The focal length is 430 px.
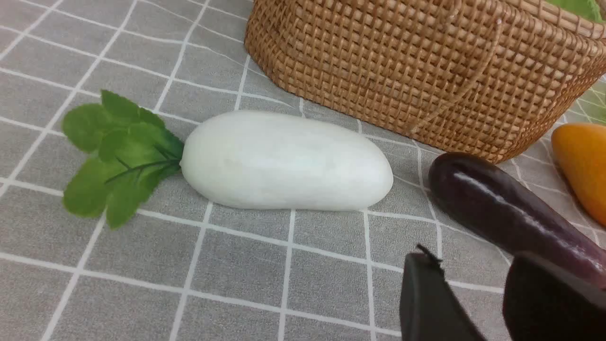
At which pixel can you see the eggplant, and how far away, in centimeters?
(502,213), 26.6 centimeters

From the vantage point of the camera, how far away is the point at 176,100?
28.8 centimetres

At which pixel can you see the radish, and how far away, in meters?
(284, 161), 0.220 meters

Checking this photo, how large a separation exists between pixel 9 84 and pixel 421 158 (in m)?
0.278

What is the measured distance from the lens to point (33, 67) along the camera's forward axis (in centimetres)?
26.4

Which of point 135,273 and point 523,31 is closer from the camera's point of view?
point 135,273

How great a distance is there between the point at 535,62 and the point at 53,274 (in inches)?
11.91

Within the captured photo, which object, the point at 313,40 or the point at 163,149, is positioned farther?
the point at 313,40

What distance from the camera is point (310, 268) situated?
0.769 feet

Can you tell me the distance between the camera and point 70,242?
0.199 m

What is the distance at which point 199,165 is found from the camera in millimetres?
214

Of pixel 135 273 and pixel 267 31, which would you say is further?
pixel 267 31

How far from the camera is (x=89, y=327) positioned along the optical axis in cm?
17.7

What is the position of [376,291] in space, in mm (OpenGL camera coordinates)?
(39, -65, -239)

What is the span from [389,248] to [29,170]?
0.203 metres

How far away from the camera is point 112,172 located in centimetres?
21.5

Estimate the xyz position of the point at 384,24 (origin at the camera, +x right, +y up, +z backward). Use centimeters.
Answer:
(5.2, 10.1, -28.5)

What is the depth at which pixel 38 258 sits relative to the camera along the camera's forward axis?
0.188m

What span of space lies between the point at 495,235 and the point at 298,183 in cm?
13.8
